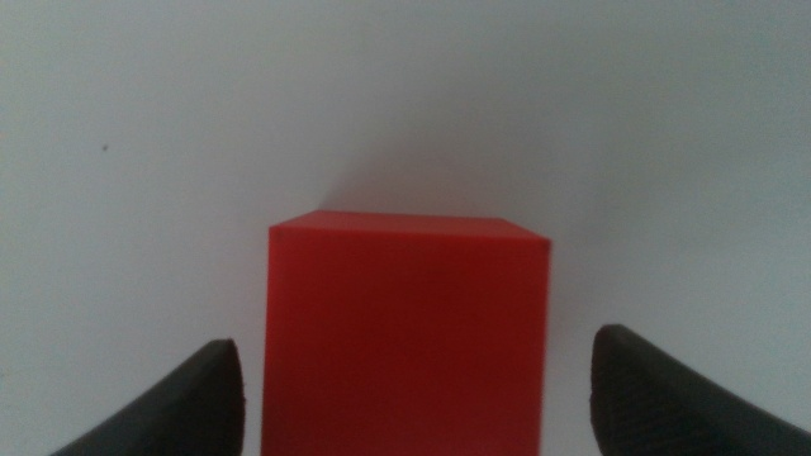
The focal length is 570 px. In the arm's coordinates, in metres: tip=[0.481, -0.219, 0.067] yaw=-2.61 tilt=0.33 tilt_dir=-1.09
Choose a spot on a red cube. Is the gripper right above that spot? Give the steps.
Red cube: pixel (406, 336)
Where the gripper would land: (429, 368)
Error right in the image ≈ -0.005 m
Error up in the image ≈ 0.010 m
Image right, in the arm's axes = (cos(yaw), sin(yaw)) = (cos(-2.61), sin(-2.61)) = (-0.862, -0.507)
Image up, in the arm's axes = (-sin(yaw), cos(yaw)) = (0.507, -0.862)
Move = error right × image right + error up × image up = -0.005 × (-0.862, -0.507) + 0.010 × (0.507, -0.862) = (0.009, -0.006) m
Target = tip + move = (0.481, -0.219) + (0.009, -0.006) = (0.490, -0.225) m
Length of the move = √(0.009² + (-0.006)²) = 0.011 m
Lined up (within 0.02 m)? 0.011 < 0.02, so yes
